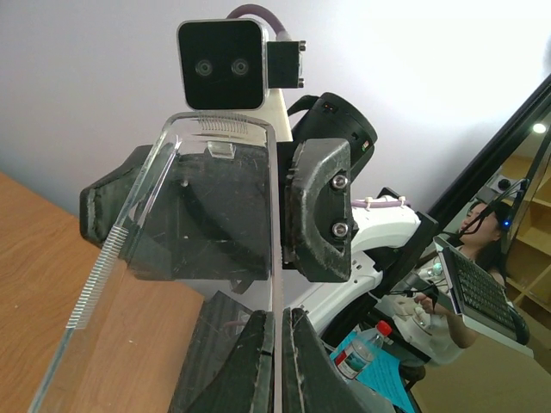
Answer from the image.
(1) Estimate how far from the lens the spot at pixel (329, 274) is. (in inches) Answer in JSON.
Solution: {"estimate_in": 5.4}
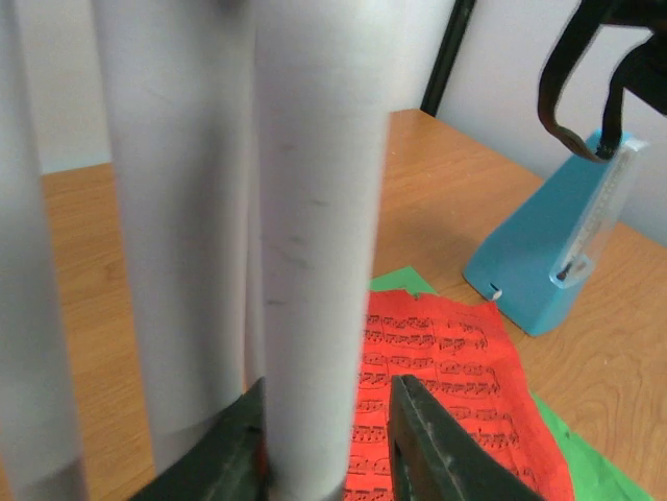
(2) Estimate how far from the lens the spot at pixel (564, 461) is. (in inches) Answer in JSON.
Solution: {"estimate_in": 12.3}
